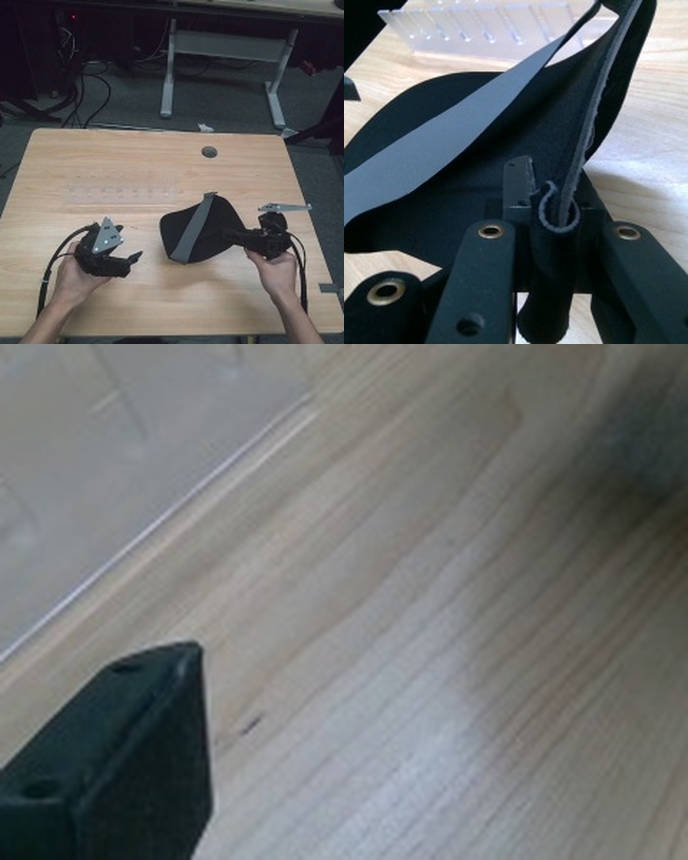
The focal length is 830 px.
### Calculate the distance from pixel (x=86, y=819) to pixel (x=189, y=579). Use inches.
7.0 inches

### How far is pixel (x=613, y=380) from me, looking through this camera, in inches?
10.3 inches

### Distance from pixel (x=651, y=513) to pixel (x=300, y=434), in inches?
4.5 inches

